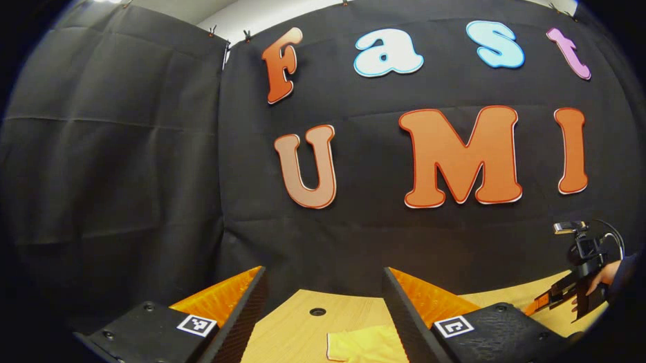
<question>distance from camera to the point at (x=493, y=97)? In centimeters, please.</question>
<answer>48.7 centimeters from the camera.</answer>
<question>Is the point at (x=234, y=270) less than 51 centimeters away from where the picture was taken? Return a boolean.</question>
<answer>False</answer>
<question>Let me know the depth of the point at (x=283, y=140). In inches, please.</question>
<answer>Maybe 30.5 inches.</answer>
